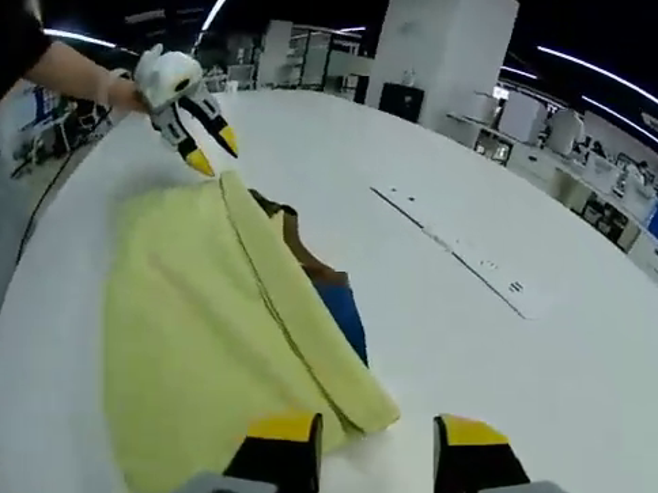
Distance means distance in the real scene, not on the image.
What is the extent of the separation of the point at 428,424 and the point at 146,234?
32.3 centimetres

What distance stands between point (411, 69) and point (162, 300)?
2.935 metres

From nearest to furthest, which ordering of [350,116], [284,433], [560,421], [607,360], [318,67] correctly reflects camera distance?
[284,433]
[560,421]
[607,360]
[350,116]
[318,67]

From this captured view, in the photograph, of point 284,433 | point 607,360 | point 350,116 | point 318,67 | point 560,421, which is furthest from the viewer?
point 318,67

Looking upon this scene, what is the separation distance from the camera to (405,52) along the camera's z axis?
7.669 feet

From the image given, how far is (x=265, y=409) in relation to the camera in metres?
0.142

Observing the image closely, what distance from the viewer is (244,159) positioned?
18.83 inches

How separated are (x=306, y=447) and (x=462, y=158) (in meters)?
0.840

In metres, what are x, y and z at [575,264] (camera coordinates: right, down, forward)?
(0.409, 0.017, 0.350)

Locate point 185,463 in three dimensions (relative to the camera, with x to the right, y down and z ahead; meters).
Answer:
(-0.086, 0.113, 0.109)

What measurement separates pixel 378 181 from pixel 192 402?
1.339ft

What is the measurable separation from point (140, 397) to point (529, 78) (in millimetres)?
6658

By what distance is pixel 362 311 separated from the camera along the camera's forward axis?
0.224 metres

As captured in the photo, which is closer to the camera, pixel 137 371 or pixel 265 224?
pixel 137 371

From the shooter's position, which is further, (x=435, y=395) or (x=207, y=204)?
(x=207, y=204)

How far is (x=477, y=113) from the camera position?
6.555 feet

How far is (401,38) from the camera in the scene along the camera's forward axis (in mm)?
2322

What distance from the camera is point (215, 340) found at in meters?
0.181

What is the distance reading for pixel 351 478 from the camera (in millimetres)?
118

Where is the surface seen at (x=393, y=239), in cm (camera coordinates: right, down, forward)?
(7.2, -0.8, 31.8)

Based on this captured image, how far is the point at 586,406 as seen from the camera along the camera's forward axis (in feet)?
0.475

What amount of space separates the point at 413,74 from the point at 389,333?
2861 mm

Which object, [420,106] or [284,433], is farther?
[420,106]
